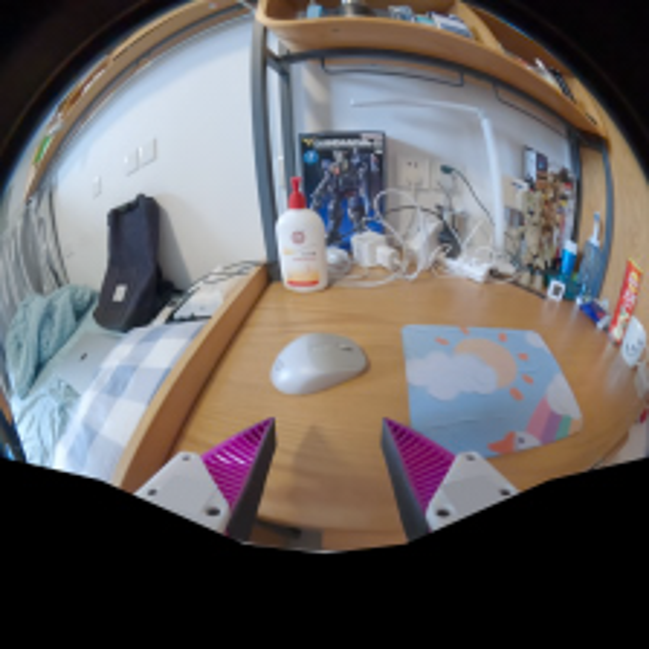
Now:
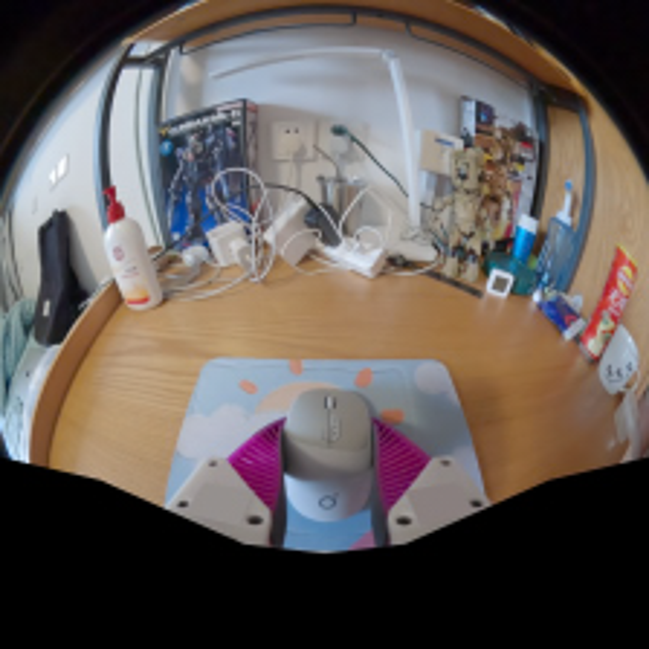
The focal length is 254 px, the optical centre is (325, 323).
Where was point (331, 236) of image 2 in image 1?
[457, 251]
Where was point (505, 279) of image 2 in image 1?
[559, 287]
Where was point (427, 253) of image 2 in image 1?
[510, 268]
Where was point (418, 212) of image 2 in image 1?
[502, 238]
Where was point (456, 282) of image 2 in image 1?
[529, 289]
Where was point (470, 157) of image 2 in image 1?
[536, 199]
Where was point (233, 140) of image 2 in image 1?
[376, 165]
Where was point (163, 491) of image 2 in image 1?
[407, 412]
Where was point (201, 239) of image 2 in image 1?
[338, 242]
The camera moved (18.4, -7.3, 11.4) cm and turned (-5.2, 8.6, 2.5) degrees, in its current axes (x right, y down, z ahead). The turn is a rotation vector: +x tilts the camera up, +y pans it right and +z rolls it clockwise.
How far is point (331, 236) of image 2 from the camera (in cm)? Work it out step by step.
Match in image 1: (457, 251)
Lens distortion: too large to triangulate
Estimated depth ≈ 37.5 cm
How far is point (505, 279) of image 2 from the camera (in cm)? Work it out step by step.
Match in image 1: (559, 287)
Lens distortion: too large to triangulate
Estimated depth ≈ 34.4 cm
